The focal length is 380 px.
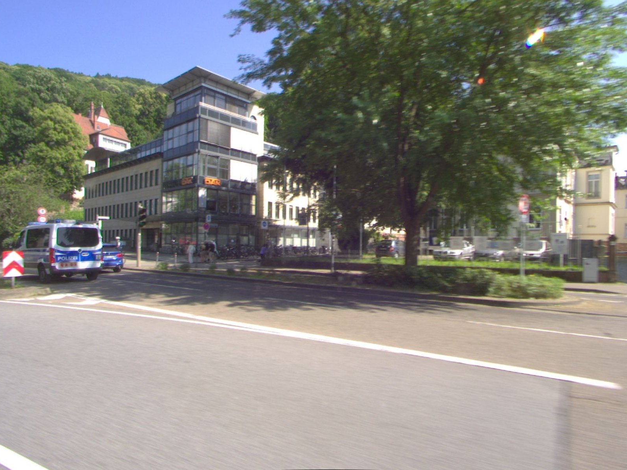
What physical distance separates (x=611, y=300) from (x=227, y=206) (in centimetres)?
4269

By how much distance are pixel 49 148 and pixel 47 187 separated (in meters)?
49.2

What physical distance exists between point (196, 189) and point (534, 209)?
33065mm

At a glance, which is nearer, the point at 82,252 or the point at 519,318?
the point at 519,318

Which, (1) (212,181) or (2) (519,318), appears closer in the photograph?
(2) (519,318)

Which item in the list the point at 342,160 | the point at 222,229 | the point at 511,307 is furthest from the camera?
the point at 222,229

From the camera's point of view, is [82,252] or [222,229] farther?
[222,229]

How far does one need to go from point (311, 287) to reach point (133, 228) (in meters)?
41.9

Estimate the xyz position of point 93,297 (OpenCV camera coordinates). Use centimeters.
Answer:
(-633, 174, 1134)

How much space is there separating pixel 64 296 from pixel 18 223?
3484cm

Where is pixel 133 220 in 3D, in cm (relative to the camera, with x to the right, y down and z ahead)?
(-2305, -173, 5017)

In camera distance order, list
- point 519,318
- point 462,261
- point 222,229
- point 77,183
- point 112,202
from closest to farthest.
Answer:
point 519,318, point 462,261, point 222,229, point 112,202, point 77,183

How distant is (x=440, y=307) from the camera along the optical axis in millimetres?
10201

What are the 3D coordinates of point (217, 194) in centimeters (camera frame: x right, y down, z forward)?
(-1028, -422, 4184)

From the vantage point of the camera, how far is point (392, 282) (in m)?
13.4

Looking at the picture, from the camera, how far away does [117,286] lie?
14.1 metres

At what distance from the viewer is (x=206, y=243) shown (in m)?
31.9

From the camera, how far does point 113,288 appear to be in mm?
13323

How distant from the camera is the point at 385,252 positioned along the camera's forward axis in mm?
27532

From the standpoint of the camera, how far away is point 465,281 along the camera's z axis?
12.5 meters

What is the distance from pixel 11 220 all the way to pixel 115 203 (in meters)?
17.8

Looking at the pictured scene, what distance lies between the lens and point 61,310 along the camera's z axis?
29.6 feet

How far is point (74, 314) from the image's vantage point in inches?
334
